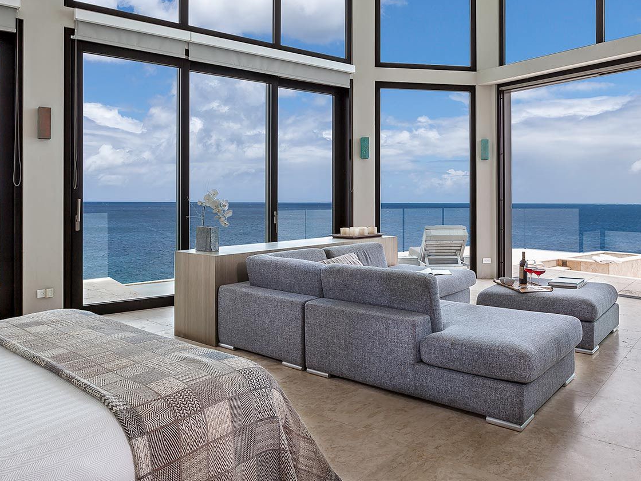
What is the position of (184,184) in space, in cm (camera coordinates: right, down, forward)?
(-142, -61, 580)

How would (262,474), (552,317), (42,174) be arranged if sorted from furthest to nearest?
(42,174) > (552,317) > (262,474)

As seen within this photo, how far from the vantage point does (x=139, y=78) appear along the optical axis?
560cm

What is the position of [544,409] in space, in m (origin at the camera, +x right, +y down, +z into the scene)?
(1.20, 0.90, 2.72)

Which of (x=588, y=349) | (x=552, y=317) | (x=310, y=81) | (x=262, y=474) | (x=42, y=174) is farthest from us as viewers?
(x=310, y=81)

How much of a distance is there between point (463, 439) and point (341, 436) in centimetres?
57

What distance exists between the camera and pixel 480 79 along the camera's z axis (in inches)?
265

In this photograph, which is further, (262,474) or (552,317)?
(552,317)

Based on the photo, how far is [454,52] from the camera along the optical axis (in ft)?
22.8

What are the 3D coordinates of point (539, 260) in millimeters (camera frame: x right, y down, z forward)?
(3881, 359, 8918)

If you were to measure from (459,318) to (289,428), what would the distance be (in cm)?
162

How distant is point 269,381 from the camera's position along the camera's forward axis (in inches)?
72.3

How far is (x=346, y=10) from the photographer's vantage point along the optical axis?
6789 mm

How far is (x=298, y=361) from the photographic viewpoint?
139 inches

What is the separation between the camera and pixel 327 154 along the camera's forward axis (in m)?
6.98

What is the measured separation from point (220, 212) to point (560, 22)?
477cm

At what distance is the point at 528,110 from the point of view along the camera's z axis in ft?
50.6

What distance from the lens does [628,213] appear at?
21942 millimetres

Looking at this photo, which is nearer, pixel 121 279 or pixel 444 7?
pixel 121 279

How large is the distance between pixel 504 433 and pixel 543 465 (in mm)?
321

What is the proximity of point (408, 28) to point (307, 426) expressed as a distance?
5.89 metres

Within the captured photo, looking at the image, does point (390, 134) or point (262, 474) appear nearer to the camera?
point (262, 474)

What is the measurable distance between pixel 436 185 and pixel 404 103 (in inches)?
57.1
